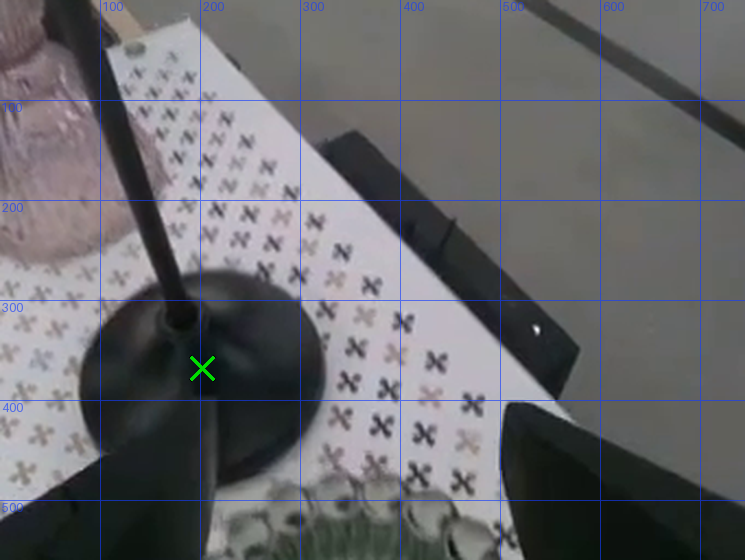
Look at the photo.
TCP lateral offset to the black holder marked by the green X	Left 3.5 cm
